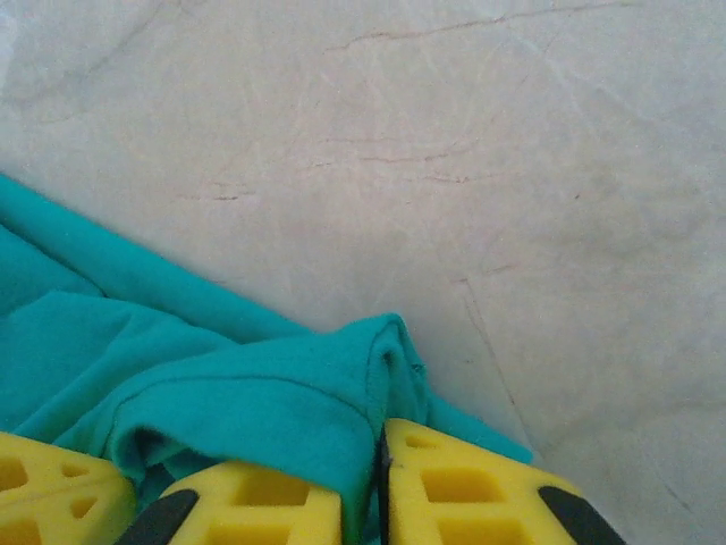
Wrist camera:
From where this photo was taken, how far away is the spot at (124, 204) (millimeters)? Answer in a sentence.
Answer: Looking through the camera, the spot at (124, 204) is about 168 millimeters away.
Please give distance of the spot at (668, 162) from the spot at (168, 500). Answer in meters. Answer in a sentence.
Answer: The Euclidean distance from the spot at (668, 162) to the spot at (168, 500) measures 0.105 meters.
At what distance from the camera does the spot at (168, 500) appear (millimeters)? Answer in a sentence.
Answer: In camera coordinates, the spot at (168, 500) has a depth of 62 millimeters.
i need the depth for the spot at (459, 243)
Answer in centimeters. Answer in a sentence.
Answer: The camera sees the spot at (459, 243) at a depth of 10.6 centimeters.
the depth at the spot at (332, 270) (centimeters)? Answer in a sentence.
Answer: Measured from the camera, the spot at (332, 270) is 12.4 centimeters away.
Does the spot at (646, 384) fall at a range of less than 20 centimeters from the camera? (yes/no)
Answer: yes
